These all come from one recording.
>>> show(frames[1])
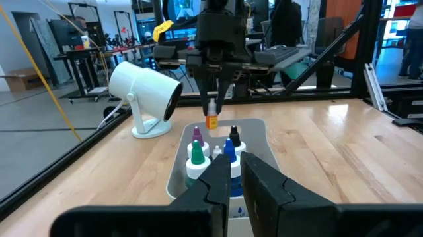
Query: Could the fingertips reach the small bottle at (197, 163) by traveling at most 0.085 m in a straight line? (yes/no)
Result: no
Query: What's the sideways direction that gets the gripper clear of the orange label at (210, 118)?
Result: right
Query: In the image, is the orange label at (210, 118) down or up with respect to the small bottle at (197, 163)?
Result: up
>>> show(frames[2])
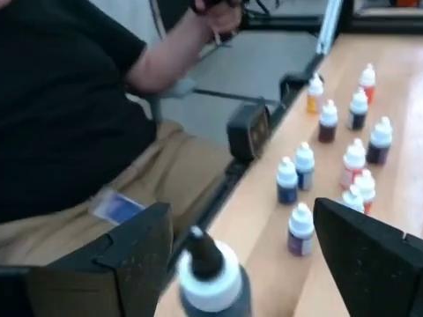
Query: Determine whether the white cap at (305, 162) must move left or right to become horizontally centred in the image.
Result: left
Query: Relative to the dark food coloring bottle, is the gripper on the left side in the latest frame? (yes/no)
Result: yes
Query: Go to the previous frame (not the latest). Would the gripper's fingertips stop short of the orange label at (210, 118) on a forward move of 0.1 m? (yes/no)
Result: yes
